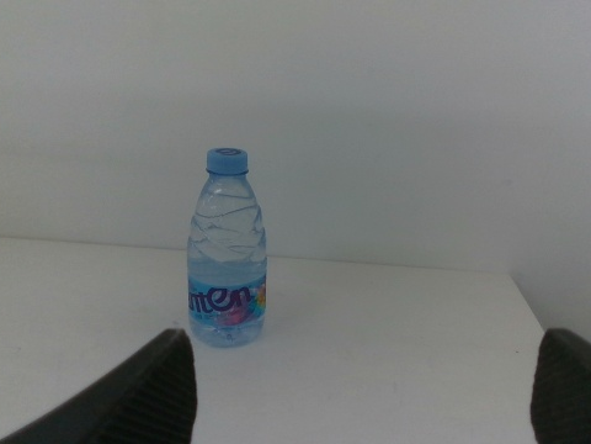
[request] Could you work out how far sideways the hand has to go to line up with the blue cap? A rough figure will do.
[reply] 92 millimetres left.
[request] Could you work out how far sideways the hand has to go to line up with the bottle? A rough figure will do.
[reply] 94 millimetres left.
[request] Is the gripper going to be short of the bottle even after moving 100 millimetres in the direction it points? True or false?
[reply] True.
